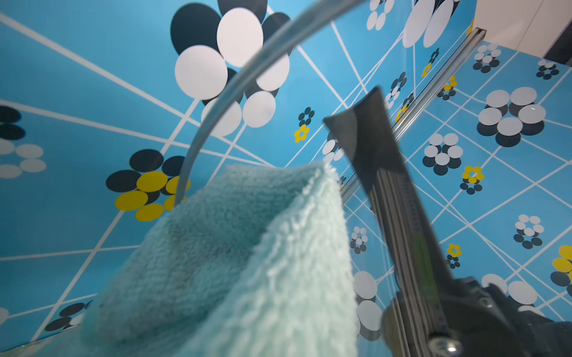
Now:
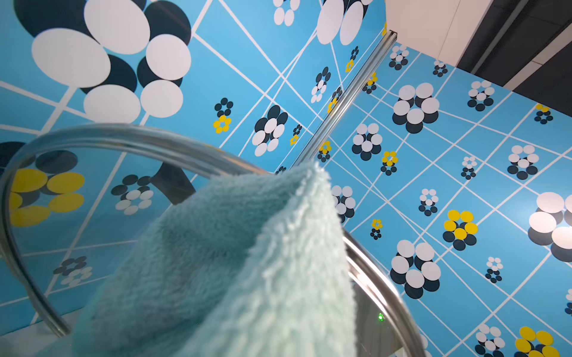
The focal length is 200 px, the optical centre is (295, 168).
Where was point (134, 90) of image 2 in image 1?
[240, 101]
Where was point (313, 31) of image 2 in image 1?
[399, 34]
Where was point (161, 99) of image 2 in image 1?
[258, 109]
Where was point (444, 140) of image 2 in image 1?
[553, 156]
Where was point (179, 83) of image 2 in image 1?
[275, 94]
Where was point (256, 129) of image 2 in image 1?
[328, 138]
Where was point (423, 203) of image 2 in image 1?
[520, 231]
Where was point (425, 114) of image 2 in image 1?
[525, 124]
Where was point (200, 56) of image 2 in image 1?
[297, 67]
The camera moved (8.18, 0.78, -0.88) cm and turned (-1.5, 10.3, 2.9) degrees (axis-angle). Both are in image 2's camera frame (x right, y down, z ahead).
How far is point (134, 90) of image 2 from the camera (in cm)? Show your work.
In image 1: (240, 101)
Lens distortion: small
With the camera's turn undone = (240, 101) rotated by (1.5, -10.3, -2.9) degrees = (194, 94)
Shift in x = 194 - 134 = 60 px
Pixels from centre = 194 - 295 = -101 px
Depth = (focal length × move right - pixels from centre × move ahead) / shift = (200 × 8.18 - (-101) × (-0.88)) / 60 = (1636 - 88.88) / 60 = 1547.12 / 60 = 25.8 cm
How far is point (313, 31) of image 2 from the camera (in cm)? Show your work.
In image 1: (399, 34)
Lens distortion: small, but non-square pixels can throw off triangulation
Depth ≈ 41.9 cm
